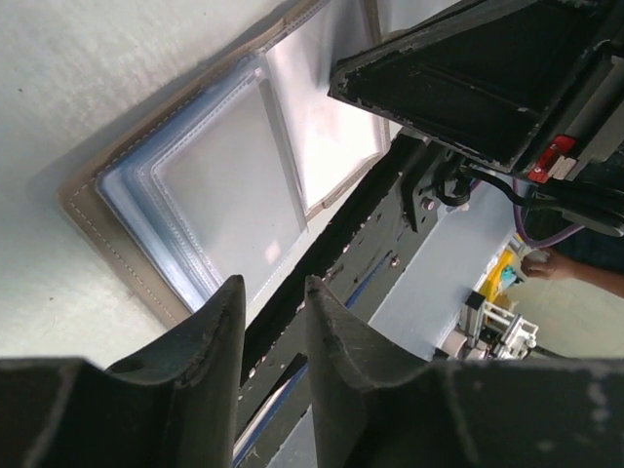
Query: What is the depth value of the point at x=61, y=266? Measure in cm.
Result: 12.8
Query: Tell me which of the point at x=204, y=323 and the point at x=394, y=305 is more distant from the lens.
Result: point at x=394, y=305
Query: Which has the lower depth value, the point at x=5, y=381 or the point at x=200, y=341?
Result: point at x=5, y=381
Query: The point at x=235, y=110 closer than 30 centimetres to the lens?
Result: Yep
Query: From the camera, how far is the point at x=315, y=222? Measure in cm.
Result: 23.9
